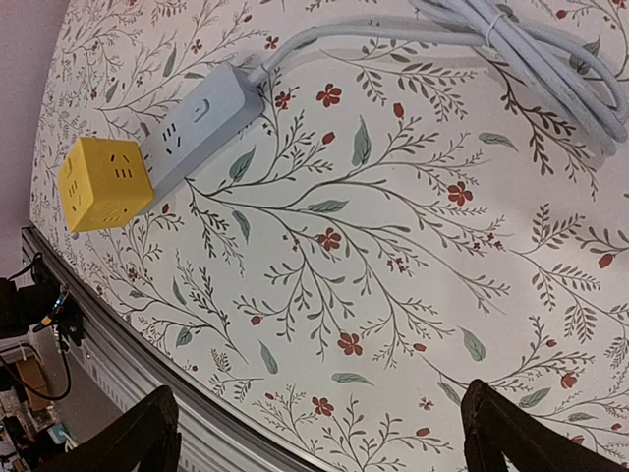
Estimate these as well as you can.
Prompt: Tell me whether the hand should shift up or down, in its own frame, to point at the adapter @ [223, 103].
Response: Move the gripper up.

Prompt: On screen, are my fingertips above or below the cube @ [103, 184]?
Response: The fingertips appear below the cube @ [103, 184] in the picture.

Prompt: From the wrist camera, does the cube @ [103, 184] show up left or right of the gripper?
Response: Should be left.

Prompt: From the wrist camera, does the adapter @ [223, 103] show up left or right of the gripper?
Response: Should be left.

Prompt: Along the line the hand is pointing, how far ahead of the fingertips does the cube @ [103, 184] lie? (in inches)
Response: I'd say 5.8 in.

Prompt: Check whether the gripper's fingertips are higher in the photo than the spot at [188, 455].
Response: Yes.

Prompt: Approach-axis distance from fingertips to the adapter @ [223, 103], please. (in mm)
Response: Estimated 169 mm.

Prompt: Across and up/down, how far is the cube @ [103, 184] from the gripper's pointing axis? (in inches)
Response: It's 6.2 in to the left and 1.2 in up in the gripper's frame.

